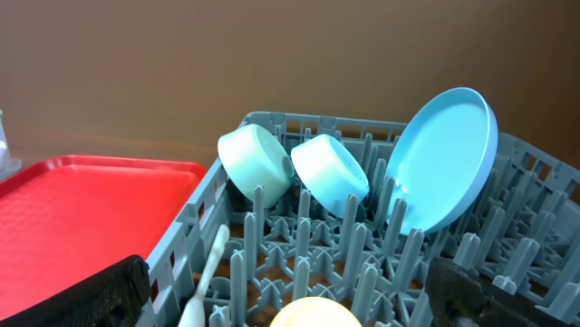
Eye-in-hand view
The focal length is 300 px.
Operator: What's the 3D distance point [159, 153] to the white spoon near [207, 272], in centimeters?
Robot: 38.3 centimeters.
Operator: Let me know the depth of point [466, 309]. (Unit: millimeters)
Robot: 76 millimeters.
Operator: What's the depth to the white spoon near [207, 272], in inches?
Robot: 11.4 inches.
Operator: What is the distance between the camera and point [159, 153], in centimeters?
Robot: 60.1 centimeters.
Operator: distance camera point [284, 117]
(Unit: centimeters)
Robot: 56.4 centimeters.
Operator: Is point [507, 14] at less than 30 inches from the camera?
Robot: Yes.
